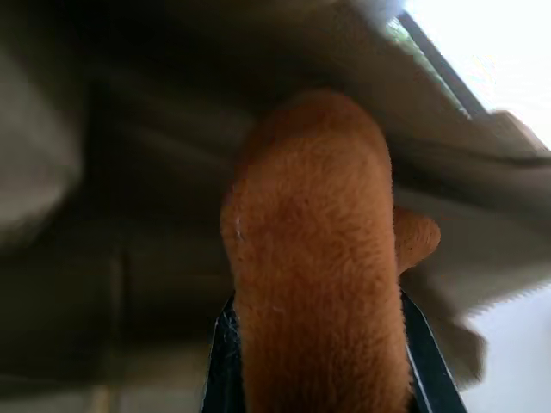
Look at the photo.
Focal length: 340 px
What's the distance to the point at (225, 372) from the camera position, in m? 0.06 m
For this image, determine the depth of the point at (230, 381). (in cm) 6 cm
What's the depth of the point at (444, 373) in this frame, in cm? 6 cm
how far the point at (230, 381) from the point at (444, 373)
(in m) 0.04 m
